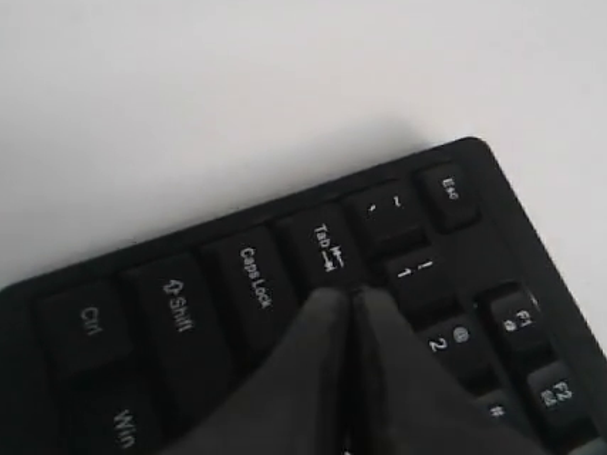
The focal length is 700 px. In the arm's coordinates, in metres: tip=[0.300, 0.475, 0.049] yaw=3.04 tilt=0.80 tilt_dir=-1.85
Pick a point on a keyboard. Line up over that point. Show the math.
Keyboard: at (103, 357)
Where the gripper would land: (295, 417)
Offset right in the image ≈ -0.046 m
Offset up in the image ≈ 0.009 m
Image right, in the arm's axes = (cos(yaw), sin(yaw)) = (cos(3.04), sin(3.04)) = (-0.995, 0.101)
Image up, in the arm's axes = (-sin(yaw), cos(yaw)) = (-0.101, -0.995)
Move = offset right * image right + offset up * image up = -0.046 * (-0.995, 0.101) + 0.009 * (-0.101, -0.995) = (0.045, -0.014) m
Target = tip + move = (0.300, 0.475) + (0.045, -0.014) = (0.345, 0.461) m
Length of the move = sqrt(0.045^2 + (-0.014)^2) = 0.047 m
Lined up before the move (within 0.02 m)? 0.047 >= 0.02, so no
